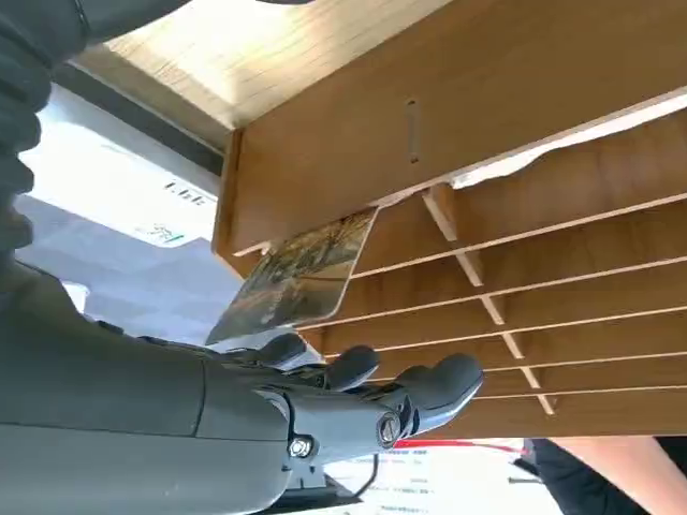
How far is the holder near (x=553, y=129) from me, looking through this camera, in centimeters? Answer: 12.7 centimeters
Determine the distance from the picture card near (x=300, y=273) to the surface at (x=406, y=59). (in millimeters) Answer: 90 millimeters
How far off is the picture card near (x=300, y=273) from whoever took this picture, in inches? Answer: 6.1 inches
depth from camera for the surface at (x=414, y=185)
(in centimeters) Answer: 15.1 centimeters
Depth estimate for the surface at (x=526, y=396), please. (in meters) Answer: 0.249 meters
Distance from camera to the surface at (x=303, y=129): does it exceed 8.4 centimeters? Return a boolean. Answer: true
